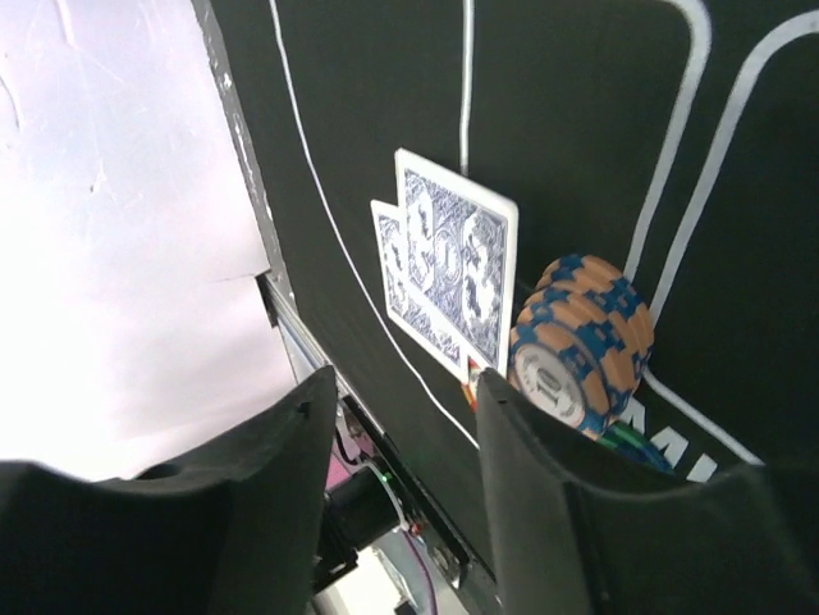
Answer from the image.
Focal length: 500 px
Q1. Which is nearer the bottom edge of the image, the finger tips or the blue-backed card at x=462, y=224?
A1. The finger tips are nearer the bottom of the image than the blue-backed card at x=462, y=224.

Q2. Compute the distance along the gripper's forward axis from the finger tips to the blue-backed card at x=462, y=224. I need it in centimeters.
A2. That'd be 5 cm.

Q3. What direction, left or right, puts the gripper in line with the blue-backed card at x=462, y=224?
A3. Should be right.

